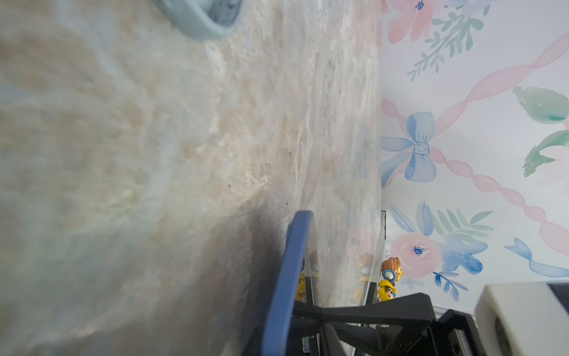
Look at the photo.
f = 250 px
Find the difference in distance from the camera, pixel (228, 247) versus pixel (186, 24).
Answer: 2.2 centimetres
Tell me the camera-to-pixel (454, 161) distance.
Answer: 49.9 centimetres
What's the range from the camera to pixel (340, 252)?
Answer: 24.2 centimetres
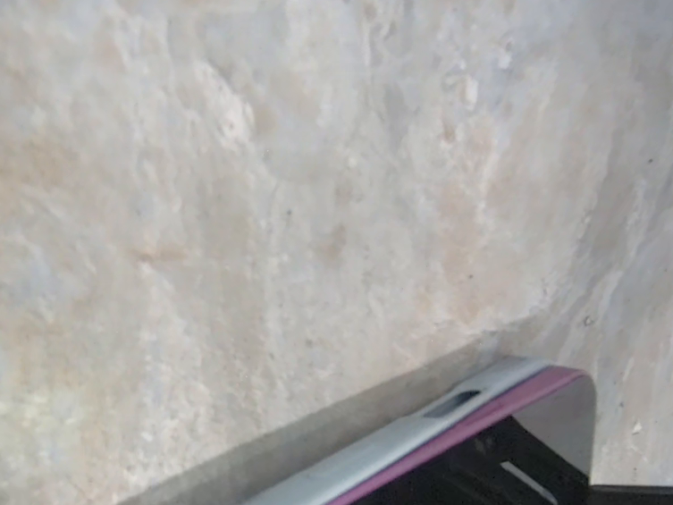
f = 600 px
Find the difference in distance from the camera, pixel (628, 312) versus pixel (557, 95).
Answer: 5.8 centimetres
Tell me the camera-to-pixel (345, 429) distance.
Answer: 13.0 centimetres
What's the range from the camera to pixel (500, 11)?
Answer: 16.9 centimetres
